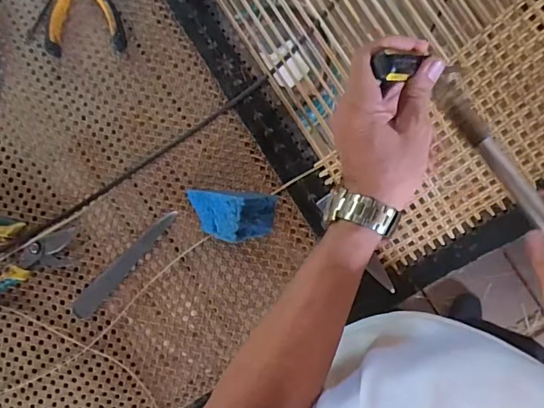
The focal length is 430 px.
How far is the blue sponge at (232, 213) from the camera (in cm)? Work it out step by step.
Endpoints: (186, 198), (277, 203)
Physical size ≈ 11.0 cm
Apparent size = √((277 − 186)² + (203 − 198)²) = 91 px
Distance from the camera = focal length × physical size ÷ apparent size = 430 × 11.0 ÷ 91 = 52.0 cm
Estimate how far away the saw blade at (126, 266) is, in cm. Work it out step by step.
Endpoints: (74, 315), (177, 212)
Physical size ≈ 18.9 cm
Apparent size = √((177 − 74)² + (315 − 212)²) = 146 px
Distance from the camera = focal length × physical size ÷ apparent size = 430 × 18.9 ÷ 146 = 55.7 cm
